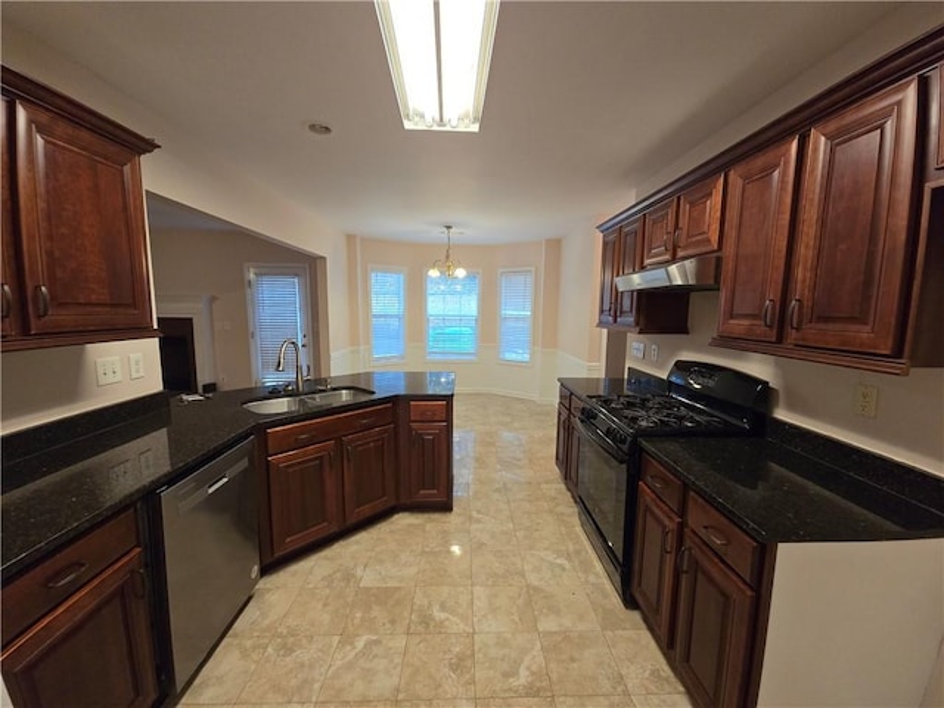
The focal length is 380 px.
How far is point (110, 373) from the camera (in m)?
1.795
